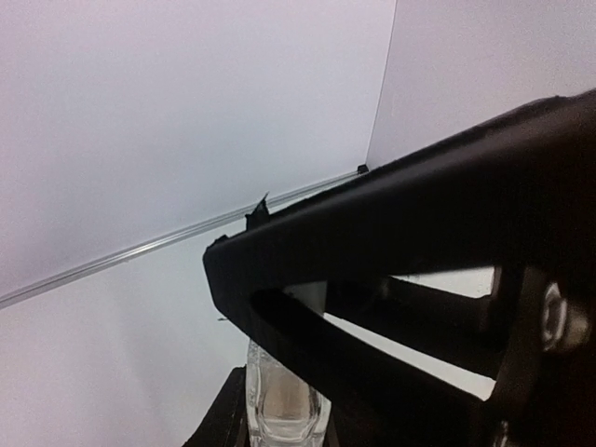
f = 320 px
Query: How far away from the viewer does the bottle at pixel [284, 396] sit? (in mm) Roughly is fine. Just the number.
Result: 69
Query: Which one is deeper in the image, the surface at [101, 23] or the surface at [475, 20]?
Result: surface at [475, 20]
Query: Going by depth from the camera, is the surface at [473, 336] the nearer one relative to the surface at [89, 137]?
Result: Yes.
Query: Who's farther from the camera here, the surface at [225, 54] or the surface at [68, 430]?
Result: surface at [225, 54]
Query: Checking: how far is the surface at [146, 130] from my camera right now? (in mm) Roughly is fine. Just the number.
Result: 451
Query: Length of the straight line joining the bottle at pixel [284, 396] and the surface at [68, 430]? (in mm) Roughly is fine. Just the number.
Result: 376
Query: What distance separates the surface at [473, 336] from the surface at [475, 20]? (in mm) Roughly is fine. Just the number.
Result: 713
